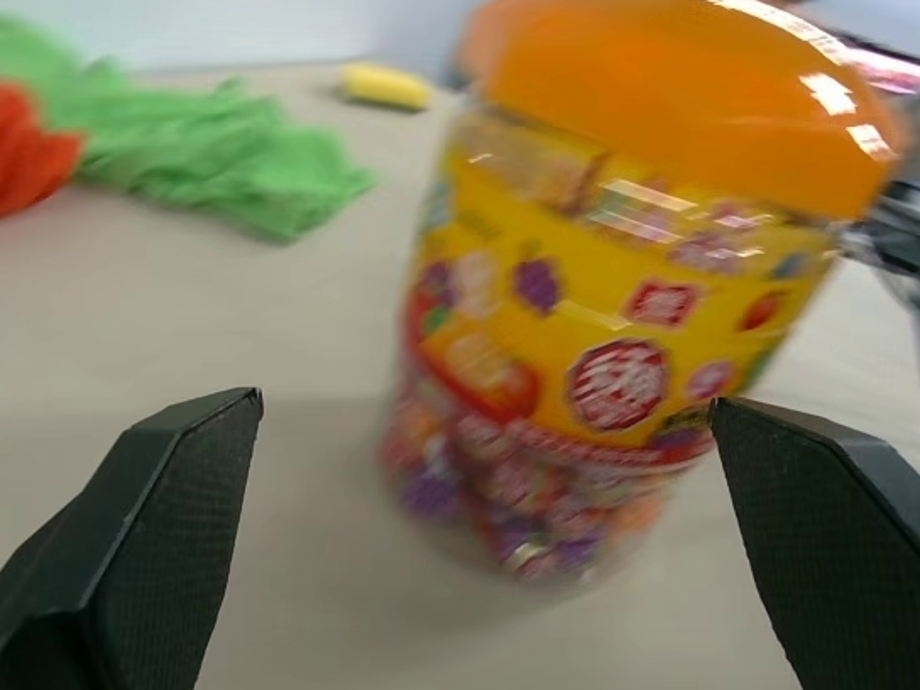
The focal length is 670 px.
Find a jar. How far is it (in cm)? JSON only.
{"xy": [633, 268], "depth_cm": 17.9}
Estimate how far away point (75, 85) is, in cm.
47.9
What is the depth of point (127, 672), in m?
0.062
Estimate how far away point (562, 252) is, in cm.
18.3
